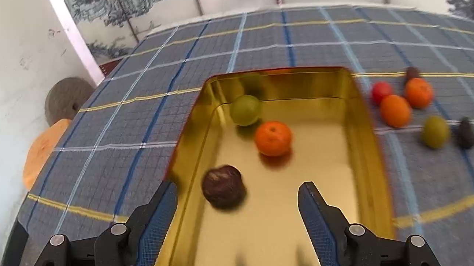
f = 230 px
**Give a pixel on the gold tin, and its distance along the optical axis in millimeters.**
x=369, y=134, 176mm

**Give a pixel on a dark purple fruit, and its distance along the optical axis in millimeters.**
x=223, y=187, 195mm

